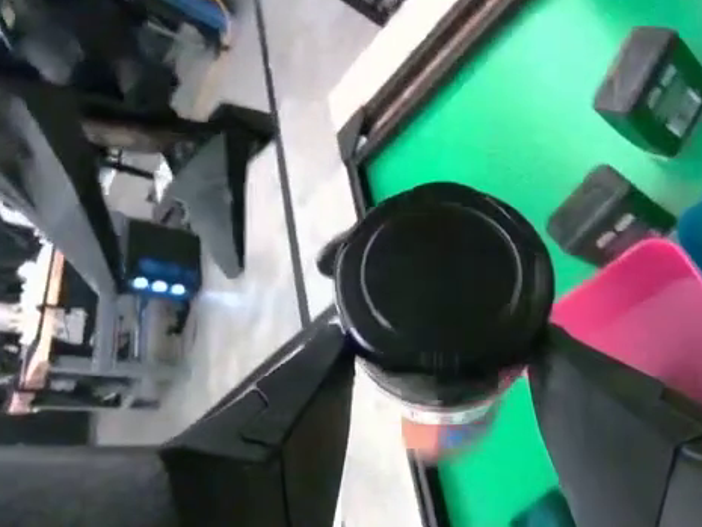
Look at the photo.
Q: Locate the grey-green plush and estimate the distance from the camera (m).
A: can't see any grey-green plush
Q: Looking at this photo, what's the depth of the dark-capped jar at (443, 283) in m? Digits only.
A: 0.09
